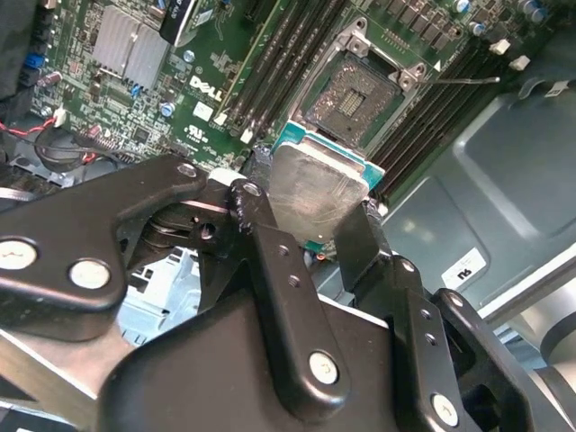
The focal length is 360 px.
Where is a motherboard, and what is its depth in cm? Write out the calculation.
Position in the image: (199, 80)
Edge pixels: (36, 92), (494, 92)
Size in the image = 494 - 36 = 458 px
True size ~ 35.5 cm
Distance from the camera = focal length * true size / size in the image = 360 * 35.5 / 458 = 27.9 cm
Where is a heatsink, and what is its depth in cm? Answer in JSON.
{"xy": [130, 49], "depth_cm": 24.9}
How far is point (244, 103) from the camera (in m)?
0.27
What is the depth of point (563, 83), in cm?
22.4
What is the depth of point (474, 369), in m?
0.10
